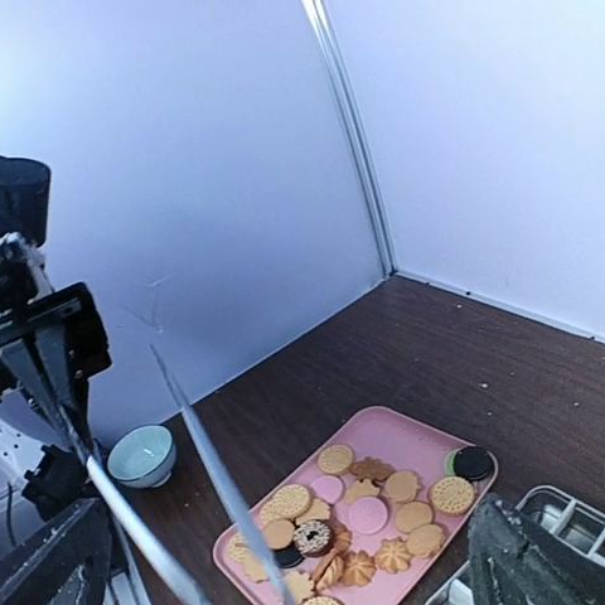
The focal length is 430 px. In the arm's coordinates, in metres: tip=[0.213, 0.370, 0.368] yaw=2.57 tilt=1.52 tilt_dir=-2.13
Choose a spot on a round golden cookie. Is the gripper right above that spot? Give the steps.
Round golden cookie: at (453, 497)
Where the gripper would land: below the image
Gap right in the image ≈ 0.090 m
Gap up in the image ≈ 0.211 m
Image right, in the arm's axes = (cos(yaw), sin(yaw)) = (cos(2.57), sin(2.57)) = (-0.841, 0.541)
Image up, in the arm's axes = (-sin(yaw), cos(yaw)) = (-0.541, -0.841)
Move = gap right × image right + gap up × image up = 0.090 × (-0.841, 0.541) + 0.211 × (-0.541, -0.841) = (-0.190, -0.129) m
Target = tip + move = (0.213, 0.370) + (-0.190, -0.129) = (0.023, 0.241) m
Length of the move = √((-0.190)² + (-0.129)²) = 0.230 m
Lined up (within 0.02 m)? 0.230 ≥ 0.02, so no
